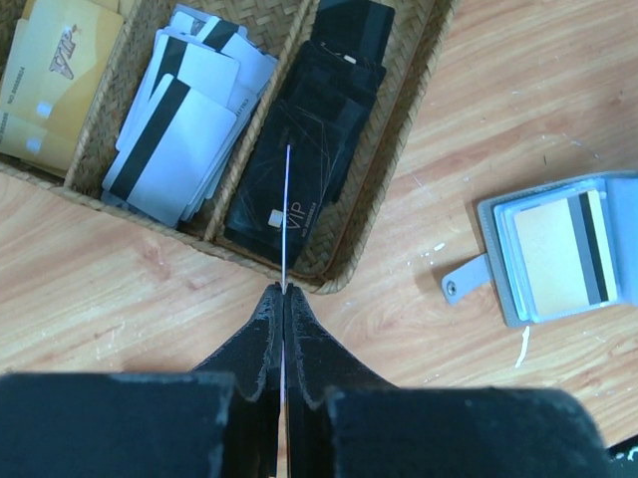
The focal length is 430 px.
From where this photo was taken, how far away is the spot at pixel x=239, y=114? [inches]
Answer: About 11.1 inches.
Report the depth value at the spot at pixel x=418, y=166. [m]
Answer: About 0.325 meters.
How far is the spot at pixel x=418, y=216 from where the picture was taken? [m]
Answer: About 0.328 meters.
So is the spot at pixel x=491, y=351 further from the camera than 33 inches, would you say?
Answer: Nope.
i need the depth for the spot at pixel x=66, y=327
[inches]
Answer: About 11.5 inches.
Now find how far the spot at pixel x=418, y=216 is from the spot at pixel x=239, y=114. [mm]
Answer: About 149 millimeters.
